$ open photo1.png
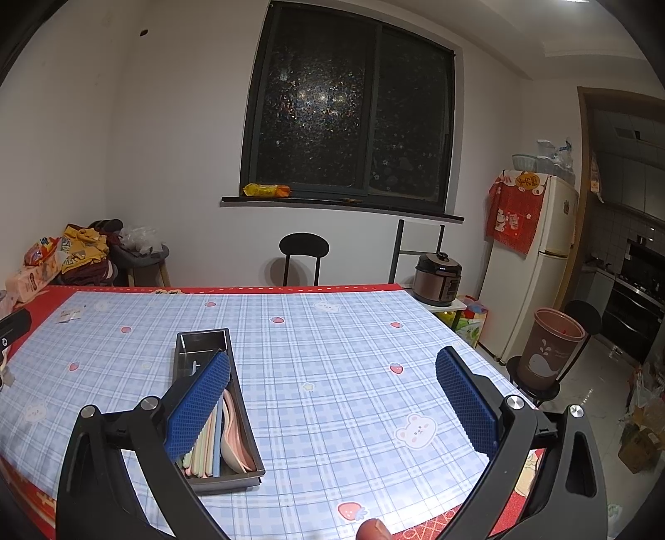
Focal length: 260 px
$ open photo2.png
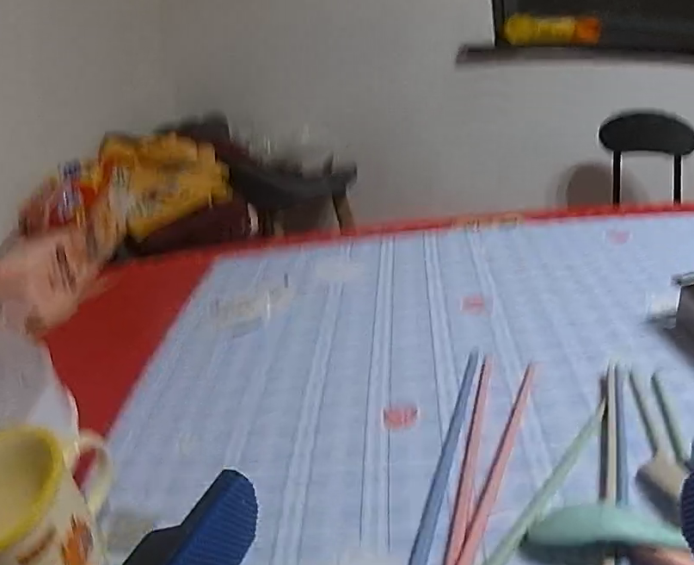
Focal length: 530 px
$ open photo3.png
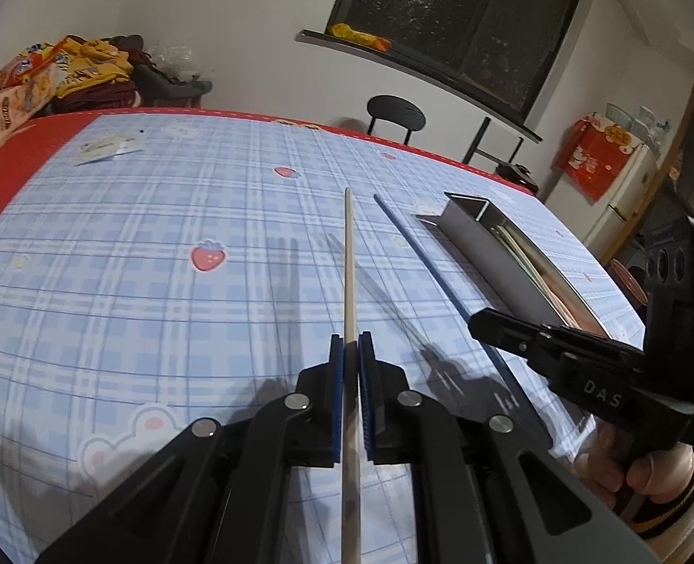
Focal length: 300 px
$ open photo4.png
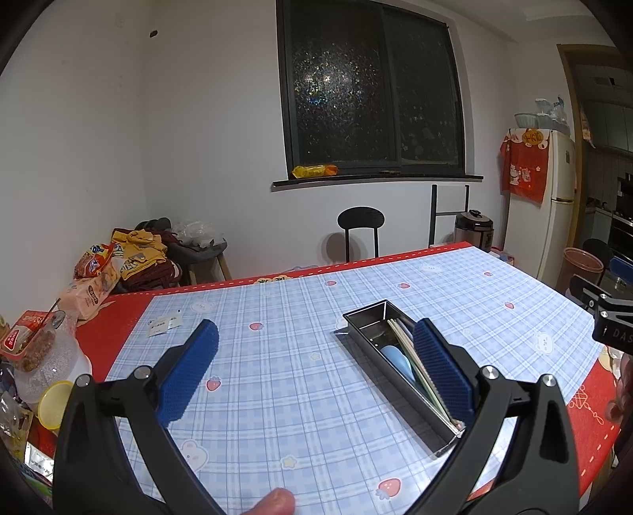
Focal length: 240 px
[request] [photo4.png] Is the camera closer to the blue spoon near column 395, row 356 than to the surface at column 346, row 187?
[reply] yes
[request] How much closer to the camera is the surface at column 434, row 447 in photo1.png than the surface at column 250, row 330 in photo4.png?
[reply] 19 cm
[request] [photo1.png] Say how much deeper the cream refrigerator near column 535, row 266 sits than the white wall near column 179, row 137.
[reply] roughly 21 cm
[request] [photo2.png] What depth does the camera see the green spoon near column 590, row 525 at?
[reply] roughly 22 cm
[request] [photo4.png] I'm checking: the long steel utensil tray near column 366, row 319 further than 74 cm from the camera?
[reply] no
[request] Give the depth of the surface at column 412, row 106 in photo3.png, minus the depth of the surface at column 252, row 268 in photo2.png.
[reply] 35 cm
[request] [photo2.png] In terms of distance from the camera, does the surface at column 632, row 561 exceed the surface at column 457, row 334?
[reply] no
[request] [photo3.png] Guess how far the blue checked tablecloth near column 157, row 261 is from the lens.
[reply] roughly 17 cm
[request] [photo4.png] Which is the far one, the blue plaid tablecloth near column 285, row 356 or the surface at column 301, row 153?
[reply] the surface at column 301, row 153
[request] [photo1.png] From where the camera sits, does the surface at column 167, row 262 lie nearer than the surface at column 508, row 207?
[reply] yes
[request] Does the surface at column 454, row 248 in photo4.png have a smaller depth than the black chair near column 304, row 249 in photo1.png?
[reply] yes
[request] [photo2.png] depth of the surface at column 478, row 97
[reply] roughly 126 cm
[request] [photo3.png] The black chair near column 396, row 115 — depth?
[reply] roughly 101 cm
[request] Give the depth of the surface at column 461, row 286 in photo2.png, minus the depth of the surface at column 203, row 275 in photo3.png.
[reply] 33 cm
